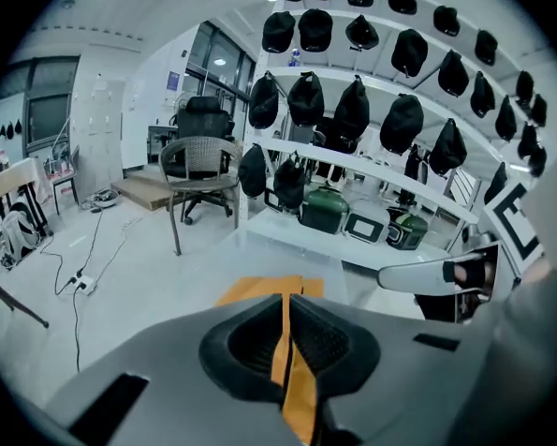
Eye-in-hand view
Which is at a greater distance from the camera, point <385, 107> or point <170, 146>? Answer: point <170, 146>
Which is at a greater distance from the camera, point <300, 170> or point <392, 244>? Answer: point <392, 244>
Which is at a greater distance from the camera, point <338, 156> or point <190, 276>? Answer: point <190, 276>
